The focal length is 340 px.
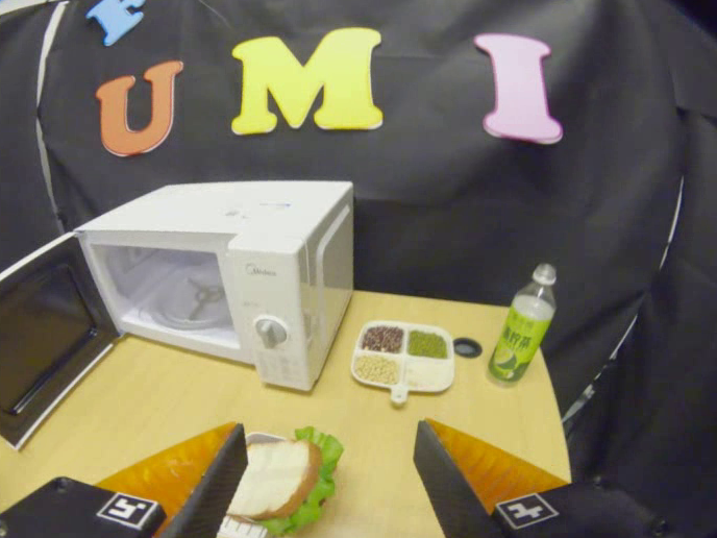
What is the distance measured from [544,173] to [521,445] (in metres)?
0.59

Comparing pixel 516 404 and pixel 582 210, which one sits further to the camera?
pixel 582 210

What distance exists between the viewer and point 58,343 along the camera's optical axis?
0.39m

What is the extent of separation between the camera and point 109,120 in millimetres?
620

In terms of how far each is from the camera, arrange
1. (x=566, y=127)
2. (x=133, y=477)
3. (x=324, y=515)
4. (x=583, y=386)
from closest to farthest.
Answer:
(x=133, y=477)
(x=324, y=515)
(x=566, y=127)
(x=583, y=386)

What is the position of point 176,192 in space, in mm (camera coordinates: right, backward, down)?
(-386, -627, -198)

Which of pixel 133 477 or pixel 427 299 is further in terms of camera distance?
pixel 427 299

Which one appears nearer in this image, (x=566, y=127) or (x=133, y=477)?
(x=133, y=477)

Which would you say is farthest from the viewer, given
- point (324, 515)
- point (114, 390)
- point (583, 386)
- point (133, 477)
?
point (583, 386)

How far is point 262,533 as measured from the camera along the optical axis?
0.21m

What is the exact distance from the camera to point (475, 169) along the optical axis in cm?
64.1

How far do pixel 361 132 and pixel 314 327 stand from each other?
479 mm

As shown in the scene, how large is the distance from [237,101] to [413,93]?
1.274 feet

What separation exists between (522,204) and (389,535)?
706 mm

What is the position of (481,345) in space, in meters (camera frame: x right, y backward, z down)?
(0.235, -0.579, 0.157)

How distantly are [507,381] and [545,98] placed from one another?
0.62 metres

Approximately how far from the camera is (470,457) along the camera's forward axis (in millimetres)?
104

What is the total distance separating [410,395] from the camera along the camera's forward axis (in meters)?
0.46

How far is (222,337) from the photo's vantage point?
493mm

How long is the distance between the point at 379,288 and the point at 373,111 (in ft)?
1.54

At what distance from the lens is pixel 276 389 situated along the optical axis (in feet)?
1.48

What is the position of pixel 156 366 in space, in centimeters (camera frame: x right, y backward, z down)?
(-34.6, -47.4, 18.7)

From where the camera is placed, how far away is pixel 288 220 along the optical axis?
0.42m
